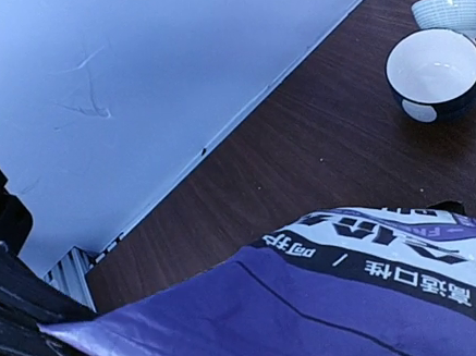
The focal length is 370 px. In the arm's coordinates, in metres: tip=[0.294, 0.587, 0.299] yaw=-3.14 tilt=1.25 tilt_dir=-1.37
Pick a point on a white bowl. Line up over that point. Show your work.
White bowl: pixel (463, 12)
Going straight down, the gripper lands at: (215, 333)
Offset right in the image: about 0.224 m
Offset up in the image: about 0.310 m
Image right, in the arm's axes = (cos(yaw), sin(yaw)) = (cos(-3.14), sin(-3.14)) = (-1.000, -0.002)
Image up, in the arm's axes = (-sin(yaw), cos(yaw)) = (0.002, -1.000)
Move = offset right * image right + offset up * image up = 0.224 * (-1.000, -0.002) + 0.310 * (0.002, -1.000) = (-0.223, -0.310) m
New position = tip + move = (0.294, 0.587) + (-0.223, -0.310) = (0.071, 0.277) m
Length of the move = sqrt((-0.223)^2 + (-0.310)^2) = 0.382 m
Lined up to begin with (within 0.02 m)? 0.382 >= 0.02, so no
